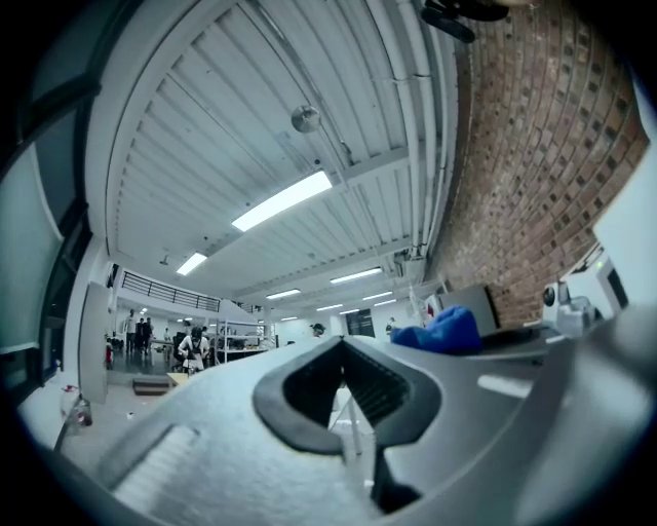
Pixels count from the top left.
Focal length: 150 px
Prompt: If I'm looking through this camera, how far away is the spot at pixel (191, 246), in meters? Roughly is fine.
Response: The spot at pixel (191, 246) sits about 2.09 meters away.

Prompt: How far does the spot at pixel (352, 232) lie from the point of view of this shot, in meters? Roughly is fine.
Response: The depth is 2.51 meters.

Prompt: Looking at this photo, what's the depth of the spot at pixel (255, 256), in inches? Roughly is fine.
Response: That's 108 inches.

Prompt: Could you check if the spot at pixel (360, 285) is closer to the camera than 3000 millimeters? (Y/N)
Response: N

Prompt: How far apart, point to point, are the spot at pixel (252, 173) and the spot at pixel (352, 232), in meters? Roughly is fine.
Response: My estimate is 1.70 meters.

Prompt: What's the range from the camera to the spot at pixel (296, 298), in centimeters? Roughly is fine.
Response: The spot at pixel (296, 298) sits about 445 centimeters away.

